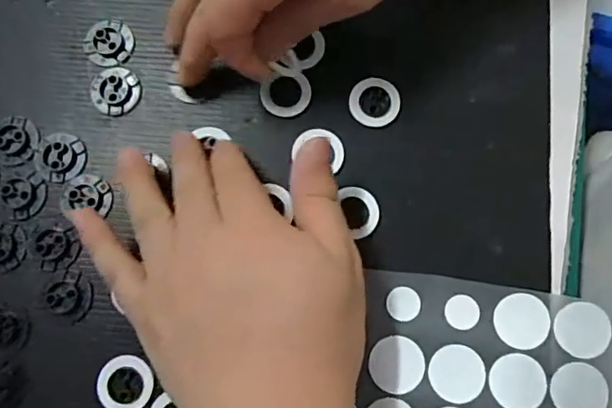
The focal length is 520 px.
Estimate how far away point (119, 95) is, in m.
0.295
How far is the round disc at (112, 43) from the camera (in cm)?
30.4
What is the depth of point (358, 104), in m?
0.291
